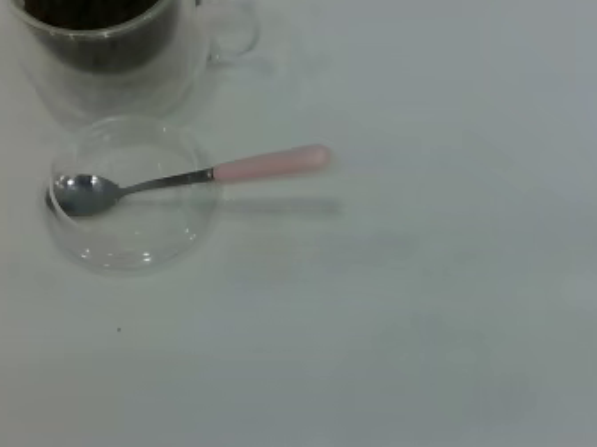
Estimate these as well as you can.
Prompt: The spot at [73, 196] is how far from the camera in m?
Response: about 0.558 m

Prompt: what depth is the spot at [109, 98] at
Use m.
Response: about 0.579 m

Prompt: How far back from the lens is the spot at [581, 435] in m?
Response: about 0.480 m

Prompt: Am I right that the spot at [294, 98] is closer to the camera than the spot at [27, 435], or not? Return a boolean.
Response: false

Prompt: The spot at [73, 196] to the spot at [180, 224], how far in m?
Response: about 0.057 m

